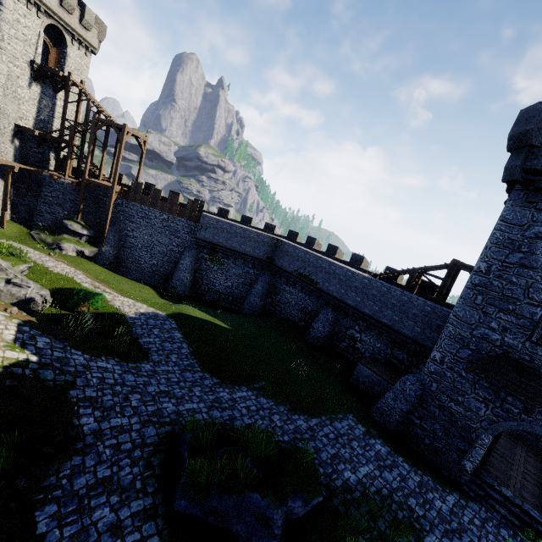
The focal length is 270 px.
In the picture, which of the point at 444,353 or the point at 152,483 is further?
the point at 444,353

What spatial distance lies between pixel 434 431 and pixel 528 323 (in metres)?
6.77

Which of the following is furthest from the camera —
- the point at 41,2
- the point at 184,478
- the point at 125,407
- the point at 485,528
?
the point at 41,2

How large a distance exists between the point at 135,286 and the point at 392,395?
76.1 ft

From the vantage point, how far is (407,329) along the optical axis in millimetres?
17984

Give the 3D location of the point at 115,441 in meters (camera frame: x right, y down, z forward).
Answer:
(-5.06, 5.55, 8.82)

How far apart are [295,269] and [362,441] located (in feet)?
49.4

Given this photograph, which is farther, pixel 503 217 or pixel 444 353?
pixel 444 353

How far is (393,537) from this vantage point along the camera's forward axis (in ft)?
30.9

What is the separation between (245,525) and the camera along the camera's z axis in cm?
727

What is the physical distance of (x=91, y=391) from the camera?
9.84 m

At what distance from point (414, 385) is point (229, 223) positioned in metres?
20.7

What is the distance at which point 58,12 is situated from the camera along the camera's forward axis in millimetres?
25750

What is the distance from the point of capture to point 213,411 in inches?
458

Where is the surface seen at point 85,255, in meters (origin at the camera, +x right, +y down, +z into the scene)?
(-18.61, -1.58, 27.25)

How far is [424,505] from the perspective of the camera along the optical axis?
1088cm

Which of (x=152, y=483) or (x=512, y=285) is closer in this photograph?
(x=152, y=483)

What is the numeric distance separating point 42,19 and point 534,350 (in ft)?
144

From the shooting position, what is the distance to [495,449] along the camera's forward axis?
50.3 feet

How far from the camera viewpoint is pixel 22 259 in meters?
14.8

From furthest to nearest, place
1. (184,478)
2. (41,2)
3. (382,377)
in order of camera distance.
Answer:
(41,2)
(382,377)
(184,478)

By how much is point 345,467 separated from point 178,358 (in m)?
9.34

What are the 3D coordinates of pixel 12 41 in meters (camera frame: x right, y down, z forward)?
(-22.26, -19.78, 23.31)
